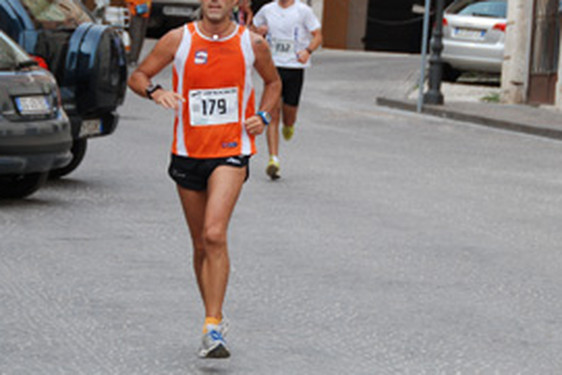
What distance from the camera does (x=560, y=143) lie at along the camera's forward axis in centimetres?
2541

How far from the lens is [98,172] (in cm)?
1748

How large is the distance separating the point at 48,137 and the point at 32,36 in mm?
1693

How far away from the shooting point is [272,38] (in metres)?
18.5

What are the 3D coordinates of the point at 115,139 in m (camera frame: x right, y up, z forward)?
(-1.65, 0.47, 21.21)

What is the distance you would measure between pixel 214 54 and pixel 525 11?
26187 millimetres

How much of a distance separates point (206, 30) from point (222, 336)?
1.37 metres

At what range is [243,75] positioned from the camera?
8998 mm

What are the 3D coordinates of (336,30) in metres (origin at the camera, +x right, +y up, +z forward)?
(1.29, 3.62, 48.95)

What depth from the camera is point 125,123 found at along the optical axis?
78.6ft

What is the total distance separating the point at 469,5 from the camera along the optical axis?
37.2 metres

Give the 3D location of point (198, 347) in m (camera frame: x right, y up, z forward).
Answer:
(-0.34, -0.66, 8.84)

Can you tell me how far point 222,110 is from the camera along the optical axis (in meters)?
8.97

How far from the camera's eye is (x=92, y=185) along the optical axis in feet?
53.6

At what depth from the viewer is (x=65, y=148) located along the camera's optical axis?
14874 mm

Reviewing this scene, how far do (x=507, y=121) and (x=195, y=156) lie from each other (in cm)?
1964
